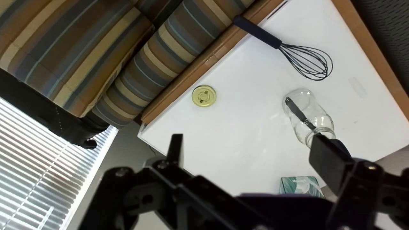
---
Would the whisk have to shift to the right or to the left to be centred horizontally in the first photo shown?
left

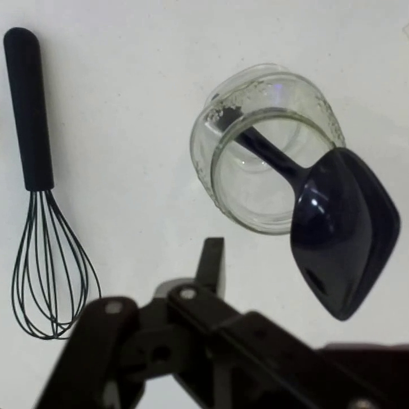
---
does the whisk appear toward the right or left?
left

